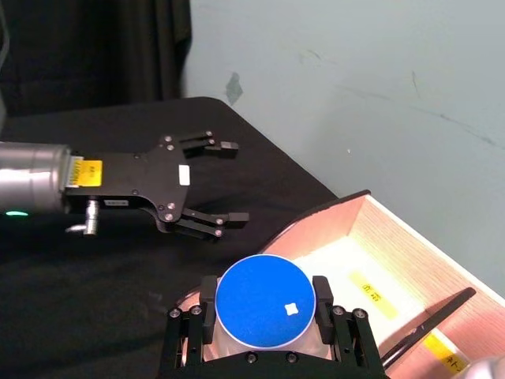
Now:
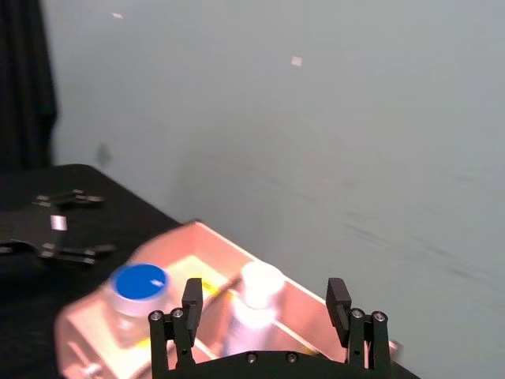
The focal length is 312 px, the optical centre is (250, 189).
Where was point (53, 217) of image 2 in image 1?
[178, 167]
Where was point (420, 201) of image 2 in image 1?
out of view
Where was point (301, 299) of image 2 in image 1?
out of view
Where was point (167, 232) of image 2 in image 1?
[324, 206]
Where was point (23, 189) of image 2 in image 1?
[154, 121]
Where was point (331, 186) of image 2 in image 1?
out of view
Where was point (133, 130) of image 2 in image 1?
[272, 57]
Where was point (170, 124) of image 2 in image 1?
[322, 48]
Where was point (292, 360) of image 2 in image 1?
on the gripper
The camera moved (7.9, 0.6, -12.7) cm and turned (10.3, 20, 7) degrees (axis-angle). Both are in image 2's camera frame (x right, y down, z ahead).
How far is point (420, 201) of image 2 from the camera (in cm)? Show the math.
Same point in image 1: out of view, so can't triangulate
Depth ~ 39.0 cm
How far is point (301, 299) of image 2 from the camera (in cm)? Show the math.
Same point in image 1: out of view, so can't triangulate
Depth ~ 34.6 cm
